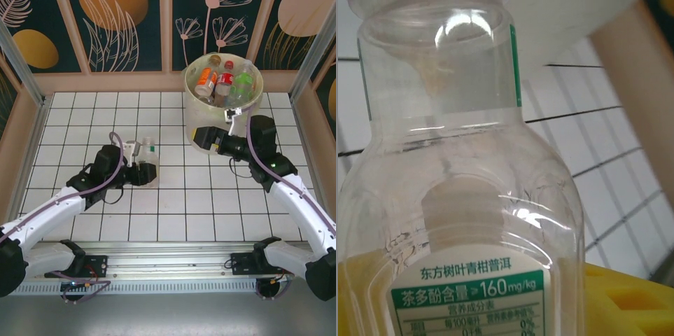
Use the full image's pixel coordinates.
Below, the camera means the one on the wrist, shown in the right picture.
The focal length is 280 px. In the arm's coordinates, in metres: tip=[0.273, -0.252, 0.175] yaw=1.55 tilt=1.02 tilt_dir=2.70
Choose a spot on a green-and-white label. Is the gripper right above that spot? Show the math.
Green-and-white label: pixel (467, 297)
Where the gripper would land: (356, 285)
Gap right in the picture: about -0.023 m, ignoring height (the point only appears right of the landing spot because of the viewpoint)
Gap up in the picture: about -0.008 m
Picture right, in the arm's axes = (cos(yaw), sin(yaw)) = (cos(1.55), sin(1.55)) = (0.021, 1.000)
Picture up, in the arm's axes = (-sin(yaw), cos(yaw)) = (-1.000, 0.021)
Move = gap right * picture right + gap up * picture up = -0.023 * (0.021, 1.000) + (-0.008) * (-1.000, 0.021) = (0.008, -0.023) m
Target = tip + move = (0.273, -0.252) + (0.008, -0.023) = (0.281, -0.275) m
Distance to move = sqrt(0.008^2 + (-0.023)^2) = 0.024 m
Lined up (within 0.02 m)? 0.024 >= 0.02, so no
